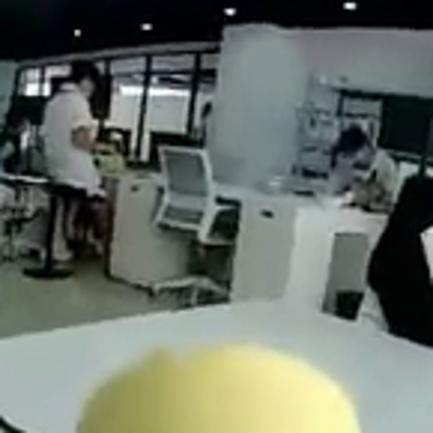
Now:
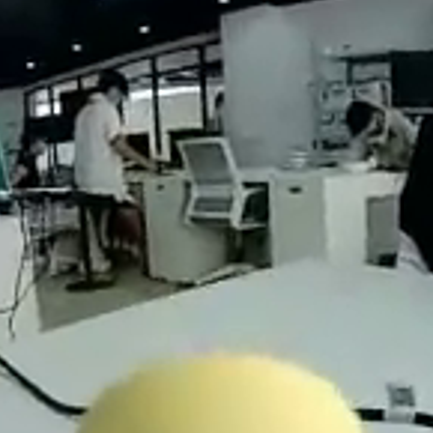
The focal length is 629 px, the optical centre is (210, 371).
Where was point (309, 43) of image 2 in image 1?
[306, 69]
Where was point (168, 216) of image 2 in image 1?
[137, 218]
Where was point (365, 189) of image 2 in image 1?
[336, 224]
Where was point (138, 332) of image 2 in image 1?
[92, 354]
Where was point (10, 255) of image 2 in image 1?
out of view
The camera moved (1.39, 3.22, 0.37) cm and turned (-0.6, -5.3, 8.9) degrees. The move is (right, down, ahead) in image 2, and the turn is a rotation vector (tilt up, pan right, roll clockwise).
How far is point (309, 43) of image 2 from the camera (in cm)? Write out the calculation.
In image 1: (306, 69)
Lens distortion: too large to triangulate
Depth by eye ≈ 523.6 cm
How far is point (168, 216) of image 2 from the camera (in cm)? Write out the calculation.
In image 1: (137, 218)
Lens distortion: small
Corrected for the turn = (137, 218) rotated by (0.6, 5.3, -8.9) degrees = (172, 221)
Disparity in y = 221 − 216 = 5 px, too small to triangulate
Depth by eye ≈ 405.1 cm
